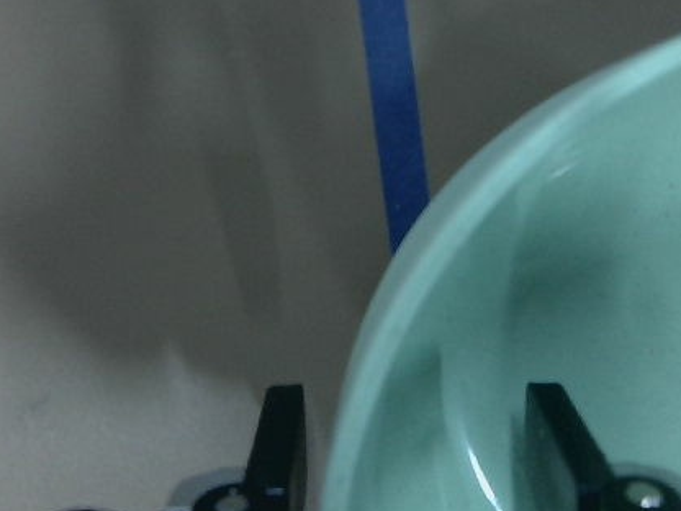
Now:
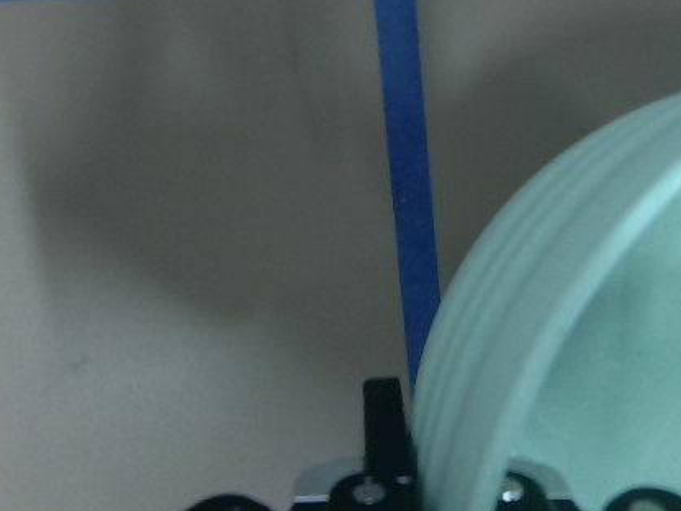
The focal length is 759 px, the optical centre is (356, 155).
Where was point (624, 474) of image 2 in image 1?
hidden
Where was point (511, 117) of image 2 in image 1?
[516, 109]
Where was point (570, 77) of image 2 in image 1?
[581, 63]
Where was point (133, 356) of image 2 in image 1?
[100, 392]
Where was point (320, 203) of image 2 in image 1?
[304, 214]
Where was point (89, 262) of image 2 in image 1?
[46, 288]
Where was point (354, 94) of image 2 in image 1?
[338, 89]
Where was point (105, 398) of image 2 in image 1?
[70, 440]
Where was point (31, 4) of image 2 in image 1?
out of view
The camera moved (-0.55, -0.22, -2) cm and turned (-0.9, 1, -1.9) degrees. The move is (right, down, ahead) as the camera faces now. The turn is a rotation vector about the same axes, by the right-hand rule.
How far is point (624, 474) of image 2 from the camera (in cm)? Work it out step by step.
Match in image 1: hidden, so can't triangulate
Estimated depth ≈ 17.9 cm
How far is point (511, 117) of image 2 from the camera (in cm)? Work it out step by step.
Match in image 1: (516, 109)
Lens distortion: small
Corrected for the turn = (516, 109) rotated by (0.9, -1, 1.9) degrees = (504, 102)
Disparity in y = 102 − 117 = -15 px
Pixels from centre = 102 − 155 = -53 px
Depth = (focal length × move down − pixels from centre × move ahead) ÷ disparity = (759 × (-0.22) − (-53) × (-2)) ÷ (-15) = (-166.98 − 106) ÷ (-15) = -272.98 ÷ (-15) = 18.2 cm
